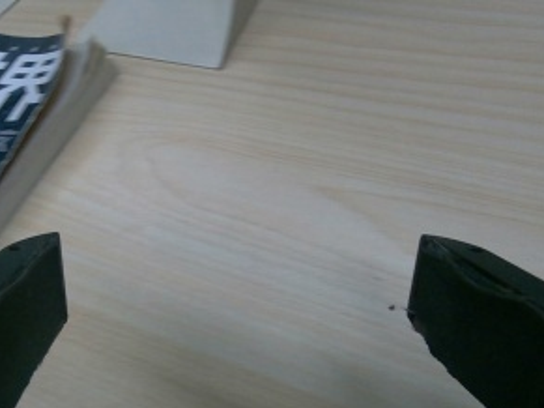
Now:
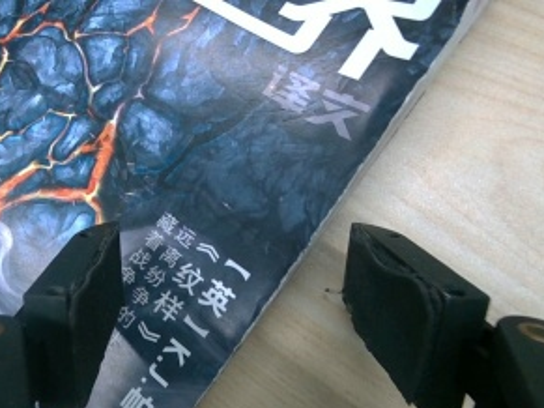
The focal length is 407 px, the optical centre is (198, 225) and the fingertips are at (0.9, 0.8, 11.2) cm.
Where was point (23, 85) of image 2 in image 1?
out of view
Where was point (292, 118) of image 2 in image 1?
out of view
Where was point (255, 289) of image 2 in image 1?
out of view
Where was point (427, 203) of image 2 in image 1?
[78, 185]
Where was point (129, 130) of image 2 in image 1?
out of view
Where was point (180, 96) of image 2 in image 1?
out of view
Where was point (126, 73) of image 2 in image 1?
out of view
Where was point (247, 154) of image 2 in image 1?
out of view
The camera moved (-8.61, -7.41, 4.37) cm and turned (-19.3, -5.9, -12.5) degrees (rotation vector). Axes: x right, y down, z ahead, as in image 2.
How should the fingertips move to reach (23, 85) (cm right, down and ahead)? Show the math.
In image 1: out of view, so can't triangulate
Depth by eye ≈ 12.9 cm
Right of the camera = (x - centre x) × depth / focal length = (23 - 198) × 12.9 / 407 = -5.5 cm
Down from the camera = (y - centre y) × depth / focal length = (85 - 225) × 12.9 / 407 = -4.4 cm
From the fingertips = (right, down, depth) - fingertips = (-5.5, -4.4, 12.9) - (0.9, 0.8, 11.2) = (-6.4, -5.2, 1.7) cm
Between the fingers? no
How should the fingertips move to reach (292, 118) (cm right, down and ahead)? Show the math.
In image 1: out of view, so can't triangulate
Depth by eye ≈ 11.1 cm
Right of the camera = (x - centre x) × depth / focal length = (292 - 198) × 11.1 / 407 = 2.6 cm
Down from the camera = (y - centre y) × depth / focal length = (118 - 225) × 11.1 / 407 = -2.9 cm
From the fingertips = (right, down, depth) - fingertips = (2.6, -2.9, 11.1) - (0.9, 0.8, 11.2) = (1.7, -3.7, -0.1) cm
Between the fingers? no
